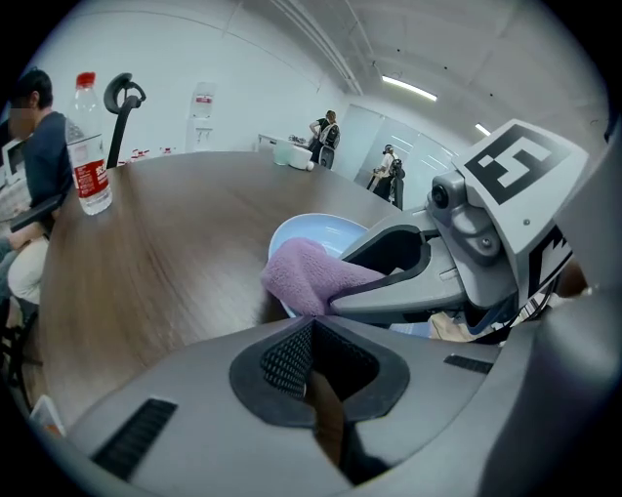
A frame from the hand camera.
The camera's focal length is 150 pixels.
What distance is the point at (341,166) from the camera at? Roughly 4.31 meters
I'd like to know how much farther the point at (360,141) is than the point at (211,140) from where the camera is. Roughly 2.15 meters
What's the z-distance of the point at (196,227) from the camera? Roughly 0.19 meters
